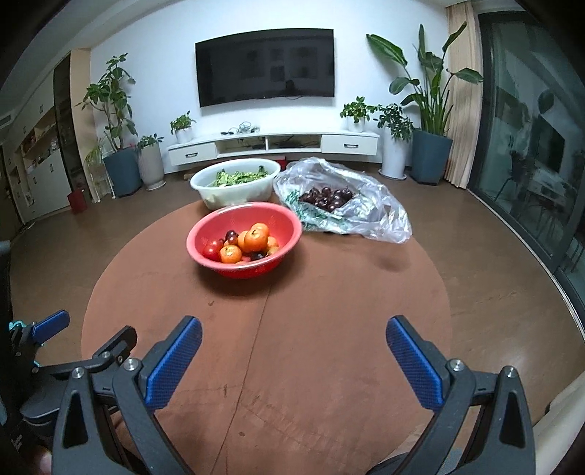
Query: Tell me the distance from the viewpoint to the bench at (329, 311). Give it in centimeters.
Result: 30.0 cm
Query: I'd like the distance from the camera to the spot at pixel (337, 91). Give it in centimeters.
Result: 174.1 cm
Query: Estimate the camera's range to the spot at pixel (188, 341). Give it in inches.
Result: 3.7 in
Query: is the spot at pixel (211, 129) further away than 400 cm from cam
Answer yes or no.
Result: no
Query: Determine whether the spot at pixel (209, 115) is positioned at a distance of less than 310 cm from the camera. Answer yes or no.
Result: yes
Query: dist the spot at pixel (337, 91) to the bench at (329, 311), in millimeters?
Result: 2231 mm
